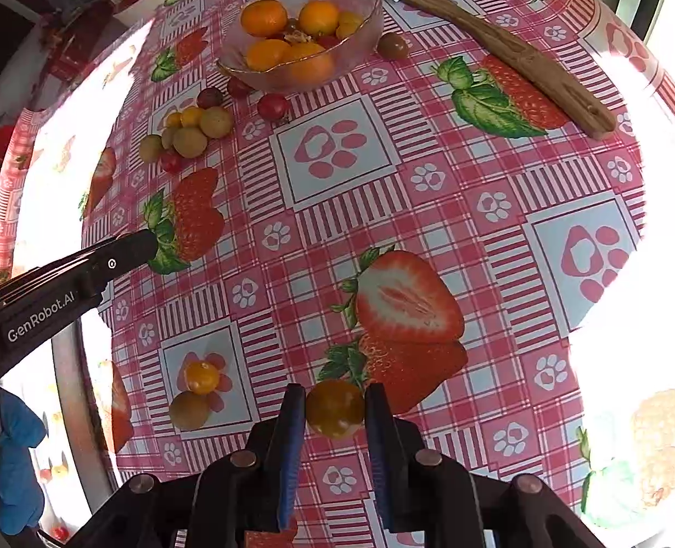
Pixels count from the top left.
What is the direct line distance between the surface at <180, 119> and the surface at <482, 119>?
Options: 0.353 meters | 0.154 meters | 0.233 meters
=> 0.233 meters
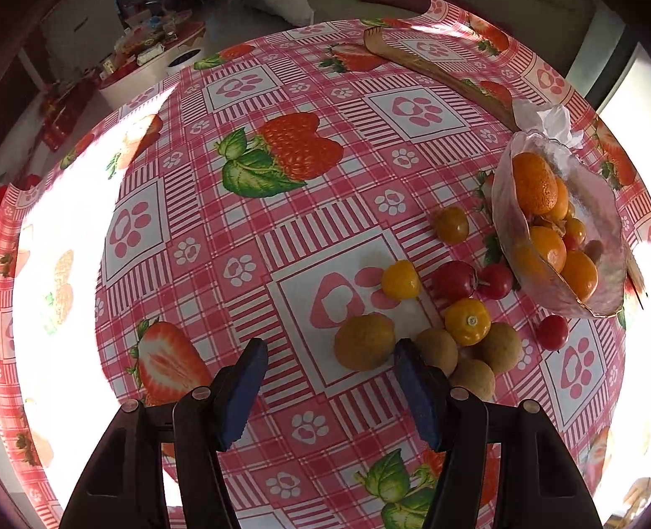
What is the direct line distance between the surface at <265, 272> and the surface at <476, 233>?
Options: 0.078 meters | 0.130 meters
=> 0.130 meters
